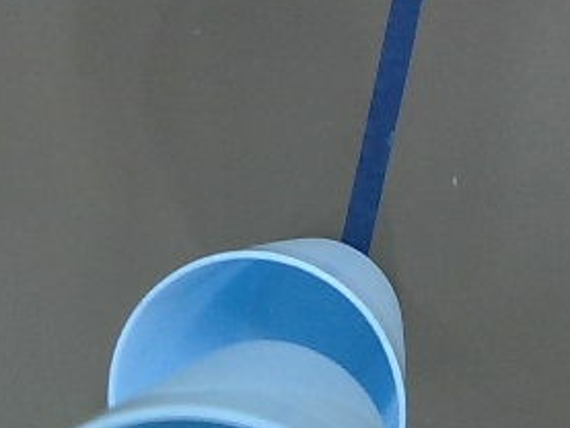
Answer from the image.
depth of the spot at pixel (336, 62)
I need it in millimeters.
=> 311 millimeters
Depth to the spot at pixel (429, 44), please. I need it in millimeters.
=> 304 millimeters
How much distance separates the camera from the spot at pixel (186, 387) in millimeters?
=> 193 millimeters
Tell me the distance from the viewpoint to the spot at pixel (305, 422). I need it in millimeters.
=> 181 millimeters
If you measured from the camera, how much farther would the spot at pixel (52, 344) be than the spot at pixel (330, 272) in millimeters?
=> 80 millimeters
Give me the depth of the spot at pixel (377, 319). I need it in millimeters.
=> 270 millimeters
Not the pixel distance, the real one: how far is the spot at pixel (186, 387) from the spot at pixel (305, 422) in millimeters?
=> 26 millimeters
